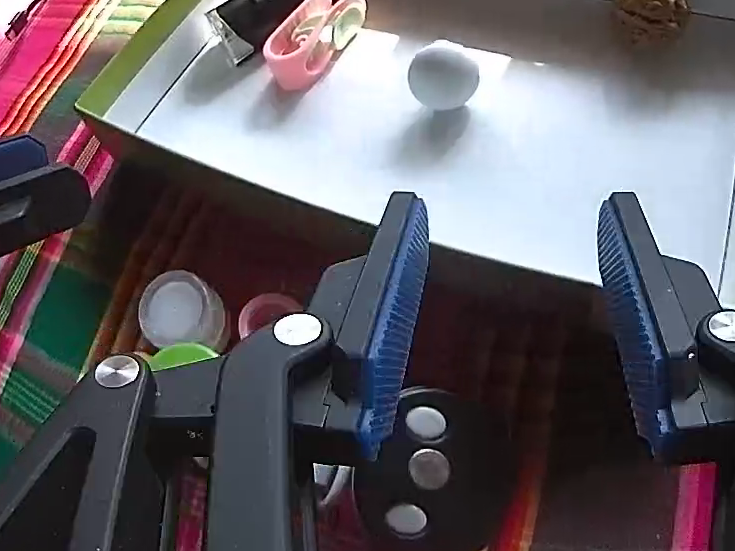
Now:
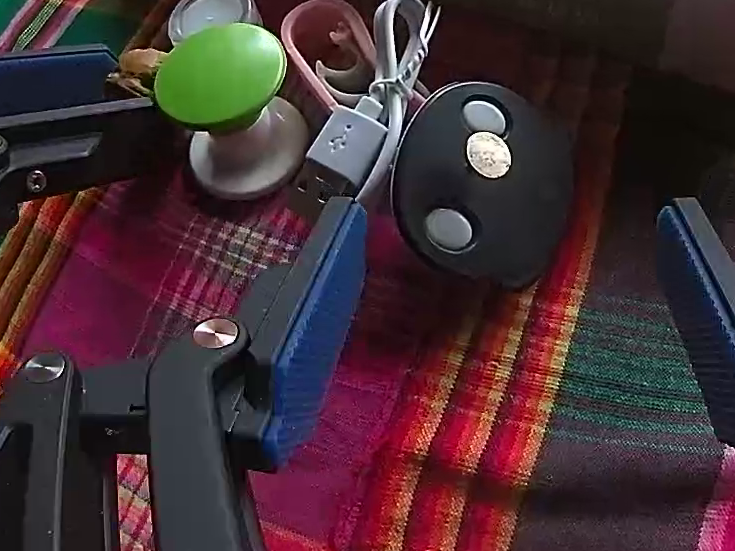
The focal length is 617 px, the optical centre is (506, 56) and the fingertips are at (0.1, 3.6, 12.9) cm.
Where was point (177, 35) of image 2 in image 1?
[146, 326]
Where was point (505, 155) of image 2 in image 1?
[445, 469]
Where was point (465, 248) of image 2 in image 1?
[421, 533]
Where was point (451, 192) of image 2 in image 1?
[403, 494]
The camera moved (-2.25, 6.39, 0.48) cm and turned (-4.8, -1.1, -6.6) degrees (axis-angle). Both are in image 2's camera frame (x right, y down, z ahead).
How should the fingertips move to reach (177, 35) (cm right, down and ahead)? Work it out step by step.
In image 1: (146, 326)
Lens distortion: too large to triangulate
Depth ~ 15.9 cm
Right of the camera ~ -9.5 cm
Down from the camera ~ -0.6 cm
From the fingertips = (right, down, depth) - fingertips = (-9.5, -0.6, 15.9) - (0.1, 3.6, 12.9) = (-9.6, -4.2, 3.0) cm
Between the fingers? no
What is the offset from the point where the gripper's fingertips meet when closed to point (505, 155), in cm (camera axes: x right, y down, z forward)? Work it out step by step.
In image 1: (445, 469)
Lens distortion: too large to triangulate
Depth ~ 12.9 cm
Right of the camera = (x - centre x) * depth / focal length = (505 - 506) * 12.9 / 617 = 0.0 cm
Down from the camera = (y - centre y) * depth / focal length = (155 - 56) * 12.9 / 617 = 2.1 cm
From the fingertips = (right, down, depth) - fingertips = (0.0, 2.1, 12.9) - (0.1, 3.6, 12.9) = (-0.1, -1.5, 0.0) cm
Between the fingers? maybe
